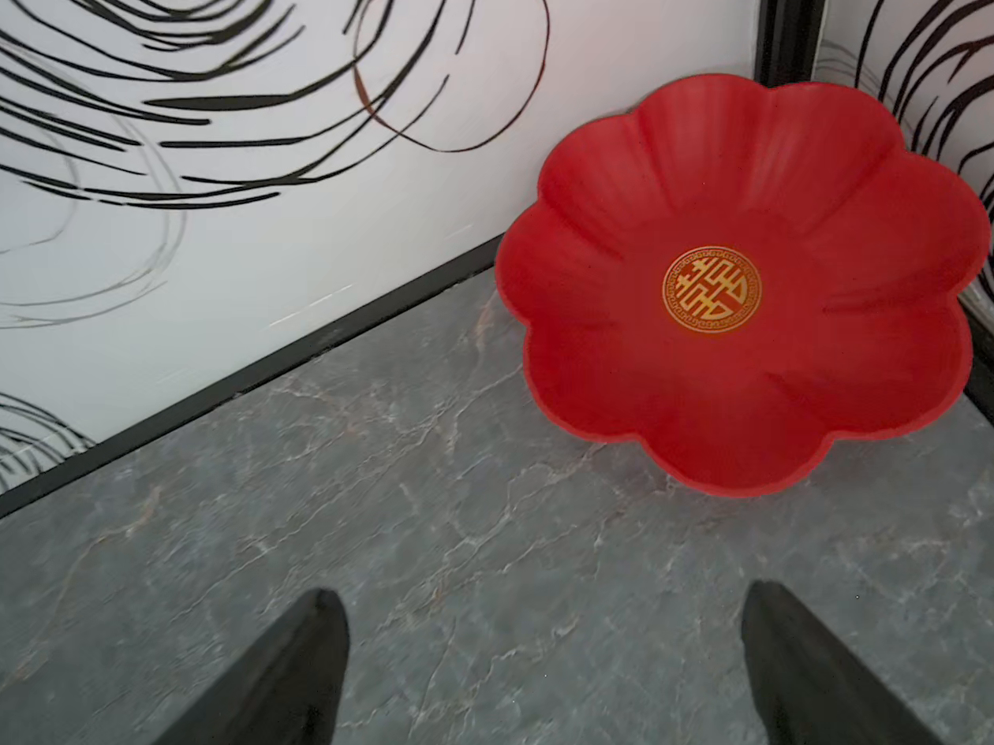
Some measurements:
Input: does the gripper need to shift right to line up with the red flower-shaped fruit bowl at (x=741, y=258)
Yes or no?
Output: Yes
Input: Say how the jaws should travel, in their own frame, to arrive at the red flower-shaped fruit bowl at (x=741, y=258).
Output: Right 5.2in; down 1.6in; forward 10.2in
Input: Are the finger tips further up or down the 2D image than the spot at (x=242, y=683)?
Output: Up
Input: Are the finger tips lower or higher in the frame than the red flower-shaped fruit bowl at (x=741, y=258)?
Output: Lower
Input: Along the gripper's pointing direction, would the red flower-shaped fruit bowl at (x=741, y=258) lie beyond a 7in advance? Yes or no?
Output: Yes
